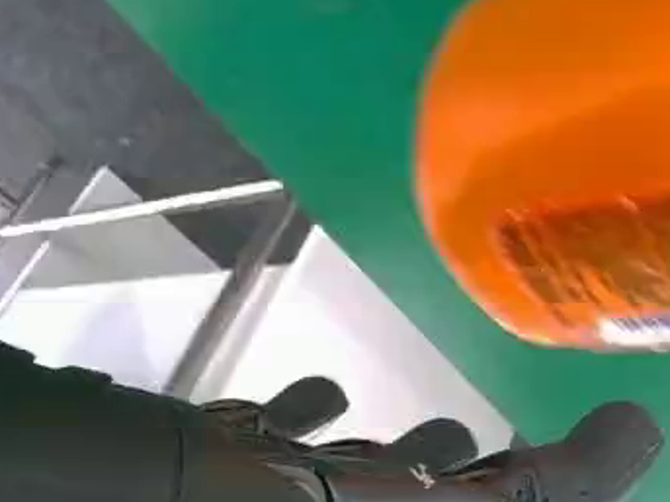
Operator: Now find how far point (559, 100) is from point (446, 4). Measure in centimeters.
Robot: The real-world distance between point (446, 4) and point (559, 100) is approximately 8.1 centimeters.
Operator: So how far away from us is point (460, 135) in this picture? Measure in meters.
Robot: Measured from the camera, point (460, 135) is 0.157 meters away.
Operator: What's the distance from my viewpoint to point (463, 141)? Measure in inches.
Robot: In camera coordinates, point (463, 141) has a depth of 6.1 inches.
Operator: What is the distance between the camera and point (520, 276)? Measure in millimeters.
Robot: Point (520, 276) has a depth from the camera of 162 millimeters.
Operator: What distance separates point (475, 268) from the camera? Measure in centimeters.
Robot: The depth of point (475, 268) is 16.7 centimeters.
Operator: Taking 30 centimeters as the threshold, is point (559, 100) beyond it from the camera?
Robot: no
